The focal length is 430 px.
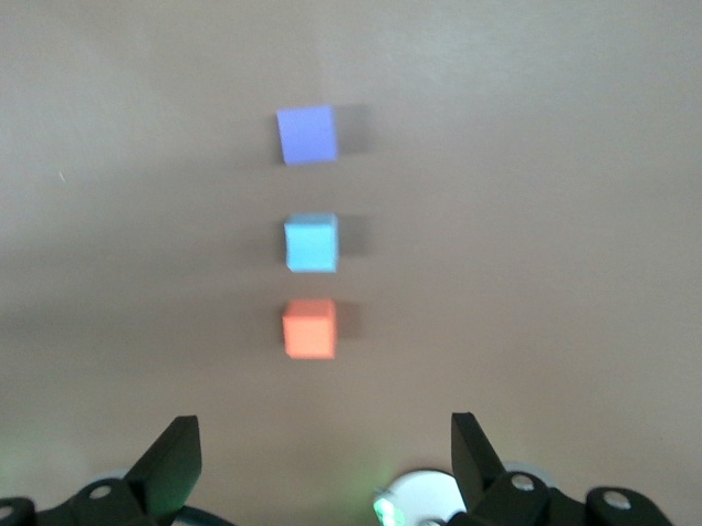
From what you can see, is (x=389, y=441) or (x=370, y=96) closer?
(x=370, y=96)

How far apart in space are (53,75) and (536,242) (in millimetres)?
674

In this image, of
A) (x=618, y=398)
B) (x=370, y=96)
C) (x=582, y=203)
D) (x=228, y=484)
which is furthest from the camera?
(x=228, y=484)

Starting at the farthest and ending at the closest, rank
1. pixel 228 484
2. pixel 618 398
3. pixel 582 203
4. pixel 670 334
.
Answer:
pixel 228 484 > pixel 618 398 > pixel 670 334 > pixel 582 203

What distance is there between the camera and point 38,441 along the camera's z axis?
773mm

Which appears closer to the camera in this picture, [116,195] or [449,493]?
[116,195]

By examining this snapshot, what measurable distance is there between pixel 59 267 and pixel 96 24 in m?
0.35

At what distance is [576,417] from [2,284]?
0.94 m

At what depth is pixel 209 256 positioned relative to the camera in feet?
2.05

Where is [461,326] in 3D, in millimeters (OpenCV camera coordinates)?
(168, 96, 647)

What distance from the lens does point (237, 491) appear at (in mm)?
793

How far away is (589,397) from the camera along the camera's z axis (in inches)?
26.84

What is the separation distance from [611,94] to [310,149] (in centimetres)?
37.7

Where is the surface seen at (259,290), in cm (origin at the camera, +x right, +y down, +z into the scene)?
(-13.7, 4.0, 64.1)

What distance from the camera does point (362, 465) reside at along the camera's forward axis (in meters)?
0.76

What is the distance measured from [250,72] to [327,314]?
12.99 inches

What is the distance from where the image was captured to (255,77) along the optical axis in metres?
0.53

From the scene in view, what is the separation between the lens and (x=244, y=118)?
55.2 cm

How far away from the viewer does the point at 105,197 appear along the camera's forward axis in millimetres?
599

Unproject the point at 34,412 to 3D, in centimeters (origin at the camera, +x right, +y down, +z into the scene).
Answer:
(-55.6, 26.3, 74.8)

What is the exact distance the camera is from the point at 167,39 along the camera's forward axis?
0.52 meters

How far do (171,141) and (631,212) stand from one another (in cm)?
62.5
